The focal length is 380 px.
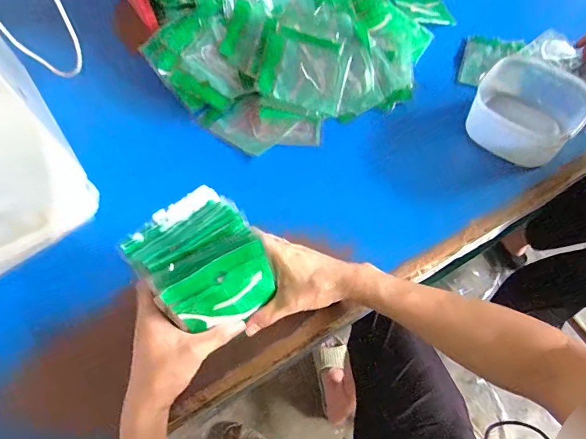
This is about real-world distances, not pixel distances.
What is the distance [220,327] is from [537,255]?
3.801ft

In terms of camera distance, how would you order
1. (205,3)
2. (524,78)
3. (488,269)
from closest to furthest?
(524,78), (205,3), (488,269)

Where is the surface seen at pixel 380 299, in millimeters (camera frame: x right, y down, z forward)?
(98, 91, 410)

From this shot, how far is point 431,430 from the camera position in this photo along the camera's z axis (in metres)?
0.522

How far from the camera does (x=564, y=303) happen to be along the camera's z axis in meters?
0.865

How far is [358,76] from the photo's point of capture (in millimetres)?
662

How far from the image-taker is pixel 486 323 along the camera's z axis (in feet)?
1.190

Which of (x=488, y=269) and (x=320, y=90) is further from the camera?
(x=488, y=269)

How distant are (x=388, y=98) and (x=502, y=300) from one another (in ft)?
2.373

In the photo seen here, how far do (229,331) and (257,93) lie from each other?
1.334 ft

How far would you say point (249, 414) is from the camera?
3.387 ft

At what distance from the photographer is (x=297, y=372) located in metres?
1.074

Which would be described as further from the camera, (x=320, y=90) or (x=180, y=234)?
(x=320, y=90)

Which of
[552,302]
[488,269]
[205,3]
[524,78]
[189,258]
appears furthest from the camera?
[488,269]

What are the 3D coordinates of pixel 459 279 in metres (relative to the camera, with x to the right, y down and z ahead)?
(0.565, 0.206, 1.227)

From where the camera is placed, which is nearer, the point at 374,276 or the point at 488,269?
the point at 374,276

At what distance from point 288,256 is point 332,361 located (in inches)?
28.12

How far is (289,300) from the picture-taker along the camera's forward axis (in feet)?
1.409

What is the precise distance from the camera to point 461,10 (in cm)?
180.7

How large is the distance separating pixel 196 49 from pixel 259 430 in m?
0.923

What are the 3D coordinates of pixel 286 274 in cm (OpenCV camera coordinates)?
(-0.6, 6.4, 43.2)

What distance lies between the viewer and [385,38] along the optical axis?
2.283 feet

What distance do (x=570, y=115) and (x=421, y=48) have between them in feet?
0.904
